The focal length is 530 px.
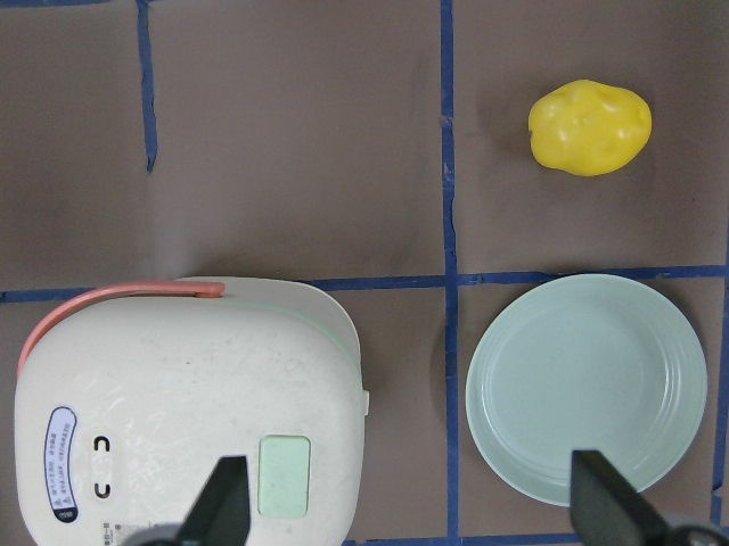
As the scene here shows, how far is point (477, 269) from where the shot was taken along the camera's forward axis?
444 mm

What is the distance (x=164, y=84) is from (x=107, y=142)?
6.7cm

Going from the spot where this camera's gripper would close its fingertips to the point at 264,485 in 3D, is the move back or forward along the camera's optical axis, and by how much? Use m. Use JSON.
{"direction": "forward", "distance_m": 0.113}

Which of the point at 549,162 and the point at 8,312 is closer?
the point at 549,162

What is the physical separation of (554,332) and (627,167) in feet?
0.489

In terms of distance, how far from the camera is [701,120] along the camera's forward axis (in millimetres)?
428

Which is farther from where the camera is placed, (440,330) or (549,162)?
(440,330)

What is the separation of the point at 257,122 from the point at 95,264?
182mm

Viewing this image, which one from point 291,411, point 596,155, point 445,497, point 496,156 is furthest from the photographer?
point 445,497

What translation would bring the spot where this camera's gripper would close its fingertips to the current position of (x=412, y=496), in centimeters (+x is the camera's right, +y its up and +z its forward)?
(2.6, -14.2, 30.9)

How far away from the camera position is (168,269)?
1.453ft

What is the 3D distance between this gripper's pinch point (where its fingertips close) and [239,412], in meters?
0.135

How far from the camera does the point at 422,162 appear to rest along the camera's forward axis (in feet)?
1.421

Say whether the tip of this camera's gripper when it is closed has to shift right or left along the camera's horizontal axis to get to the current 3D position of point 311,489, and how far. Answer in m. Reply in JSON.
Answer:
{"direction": "left", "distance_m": 0.042}

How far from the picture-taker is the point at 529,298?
1.404ft

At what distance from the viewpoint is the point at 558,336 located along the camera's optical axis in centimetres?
44.3

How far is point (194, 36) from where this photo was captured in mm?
421

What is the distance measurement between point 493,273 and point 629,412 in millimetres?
169

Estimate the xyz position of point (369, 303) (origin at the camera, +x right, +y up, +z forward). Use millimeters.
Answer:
(-2, -29, 447)

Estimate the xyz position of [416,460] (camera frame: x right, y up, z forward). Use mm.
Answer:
(40, -168, 464)

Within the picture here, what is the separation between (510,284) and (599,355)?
0.317 ft

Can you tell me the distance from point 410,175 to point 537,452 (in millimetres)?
261

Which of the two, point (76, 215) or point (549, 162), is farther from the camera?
point (76, 215)

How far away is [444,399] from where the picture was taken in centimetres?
45.8

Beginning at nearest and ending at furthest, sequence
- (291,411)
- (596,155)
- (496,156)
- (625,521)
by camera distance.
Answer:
(625,521) → (291,411) → (596,155) → (496,156)

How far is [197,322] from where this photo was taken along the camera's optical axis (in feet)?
0.895

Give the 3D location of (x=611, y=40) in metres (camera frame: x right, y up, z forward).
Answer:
(0.192, 0.184, 0.421)
